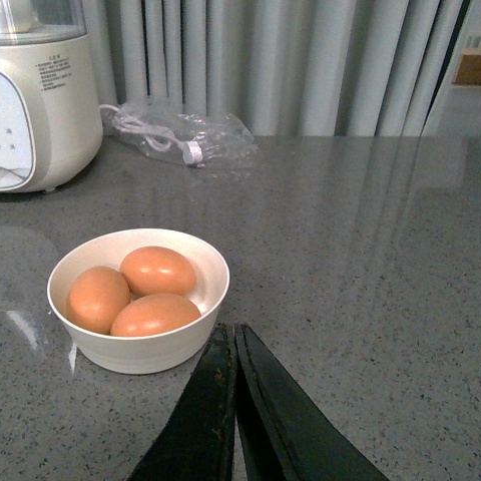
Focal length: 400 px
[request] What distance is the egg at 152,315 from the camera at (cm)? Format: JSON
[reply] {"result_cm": 23.3}
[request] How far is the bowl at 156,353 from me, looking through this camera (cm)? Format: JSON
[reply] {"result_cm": 22.8}
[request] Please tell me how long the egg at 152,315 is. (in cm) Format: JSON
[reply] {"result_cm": 5.0}
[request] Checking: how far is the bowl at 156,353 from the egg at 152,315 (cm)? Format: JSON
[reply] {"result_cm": 2.2}
